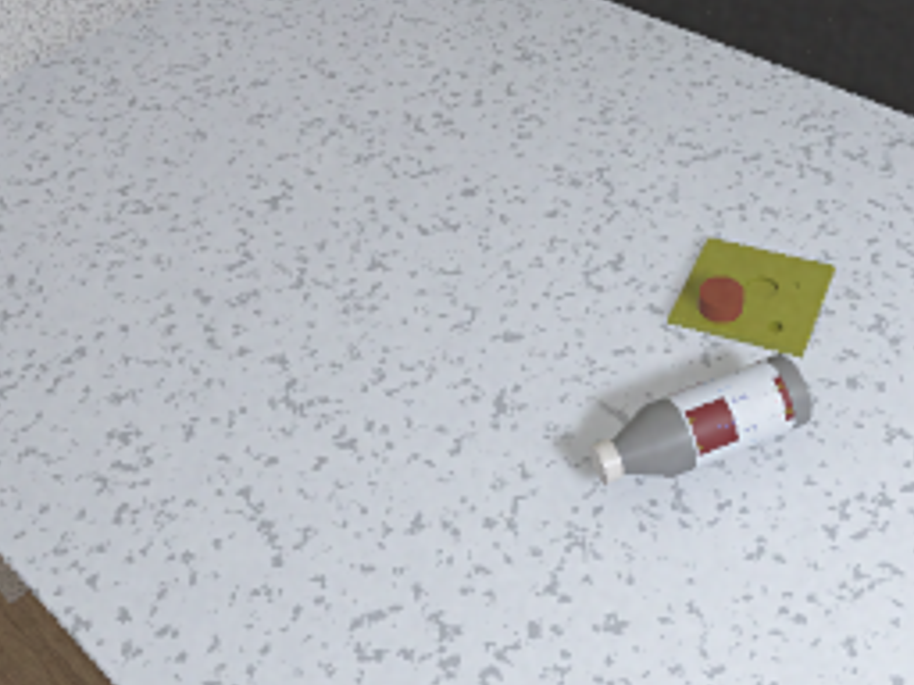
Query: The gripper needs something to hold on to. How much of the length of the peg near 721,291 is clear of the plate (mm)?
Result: 19 mm
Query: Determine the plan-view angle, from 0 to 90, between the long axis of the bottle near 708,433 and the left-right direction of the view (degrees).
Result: 20°
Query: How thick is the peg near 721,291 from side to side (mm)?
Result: 37 mm
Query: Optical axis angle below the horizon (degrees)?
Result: 46°
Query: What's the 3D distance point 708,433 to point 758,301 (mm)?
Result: 180 mm
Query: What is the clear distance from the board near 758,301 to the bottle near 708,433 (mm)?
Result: 43 mm
